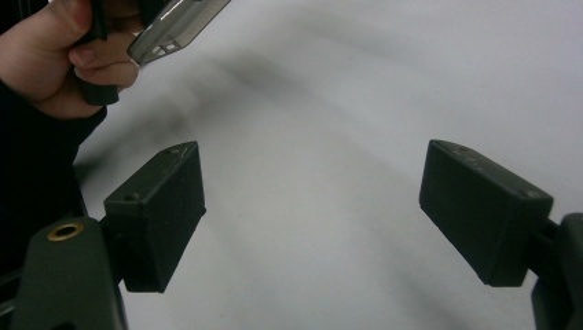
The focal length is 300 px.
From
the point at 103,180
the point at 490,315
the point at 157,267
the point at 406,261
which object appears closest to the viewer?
the point at 157,267

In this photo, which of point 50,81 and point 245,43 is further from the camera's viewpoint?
point 245,43

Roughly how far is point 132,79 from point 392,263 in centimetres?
22.5

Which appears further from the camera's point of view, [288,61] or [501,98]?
[288,61]

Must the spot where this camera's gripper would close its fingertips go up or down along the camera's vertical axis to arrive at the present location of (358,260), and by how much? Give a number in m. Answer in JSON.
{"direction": "down", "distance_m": 0.041}

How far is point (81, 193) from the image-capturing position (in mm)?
307

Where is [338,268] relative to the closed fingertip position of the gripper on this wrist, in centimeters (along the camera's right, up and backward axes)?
(1.7, -4.6, -4.4)

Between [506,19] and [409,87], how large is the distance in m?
0.072

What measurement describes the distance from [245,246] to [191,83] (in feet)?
0.685

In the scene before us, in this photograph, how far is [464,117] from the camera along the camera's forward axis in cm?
16.7

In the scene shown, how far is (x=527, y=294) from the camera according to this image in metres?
0.118

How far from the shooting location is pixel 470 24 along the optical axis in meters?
0.197

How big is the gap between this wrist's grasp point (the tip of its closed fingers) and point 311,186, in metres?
0.077

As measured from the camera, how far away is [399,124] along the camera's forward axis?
18.3 centimetres

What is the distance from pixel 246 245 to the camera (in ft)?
0.618

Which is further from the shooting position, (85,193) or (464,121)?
(85,193)

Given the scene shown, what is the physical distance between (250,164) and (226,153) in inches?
1.16

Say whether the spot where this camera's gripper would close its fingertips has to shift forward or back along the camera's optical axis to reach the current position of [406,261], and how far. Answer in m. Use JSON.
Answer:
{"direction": "forward", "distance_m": 0.032}

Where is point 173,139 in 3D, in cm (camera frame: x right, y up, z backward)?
(-11.0, 2.5, -28.2)

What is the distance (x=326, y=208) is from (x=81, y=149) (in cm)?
33.3

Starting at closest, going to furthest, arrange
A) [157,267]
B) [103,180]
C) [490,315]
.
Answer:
[157,267], [490,315], [103,180]

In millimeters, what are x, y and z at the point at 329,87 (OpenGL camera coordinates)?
(30, 59, -226)

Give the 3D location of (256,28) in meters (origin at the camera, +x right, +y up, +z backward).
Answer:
(-0.036, 0.148, -0.319)

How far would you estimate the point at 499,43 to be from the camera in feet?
0.592

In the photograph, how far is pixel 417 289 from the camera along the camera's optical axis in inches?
5.37

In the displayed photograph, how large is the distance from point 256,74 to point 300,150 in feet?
0.351

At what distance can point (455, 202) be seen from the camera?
0.275 feet
